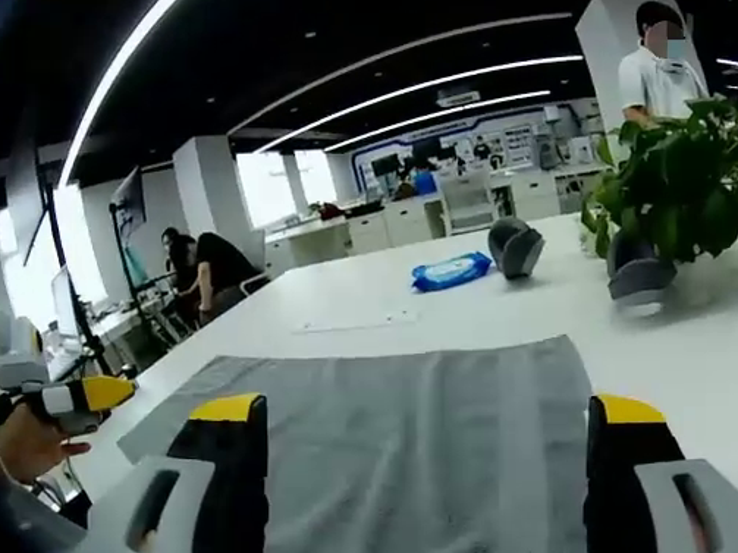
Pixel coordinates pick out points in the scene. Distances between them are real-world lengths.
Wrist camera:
Q1. how far apart the point at (182, 295) and the point at (291, 314)
Tell me briefly.
A1. I'd say 194.0 centimeters.

Q2. Estimate the distance between the camera and the point at (410, 484). Tell me briefly.
A2. It's about 23.4 centimeters away.

Q3. Checking: how far is the point at (457, 248) from the point at (410, 484)? Tell me briefly.
A3. They're about 77.2 centimeters apart.

Q4. camera to the point at (358, 260) longer than camera to the point at (304, 257)? (Y/N)
A4. N

Q5. Estimate depth: the point at (457, 248). Tell me briefly.
A5. 91.6 centimeters from the camera.

Q6. Not the pixel distance, the real one: how far is the point at (542, 147) from the point at (358, 260)? Tell me briefly.
A6. Just about 287.6 centimeters.

Q7. Depth-wise, the point at (291, 314) or the point at (542, 147): which comes first? Tell me briefly.
A7. Closer: the point at (291, 314)

Q8. depth from camera for the point at (182, 295)
Tell me briefly.
A8. Around 220.7 centimeters.

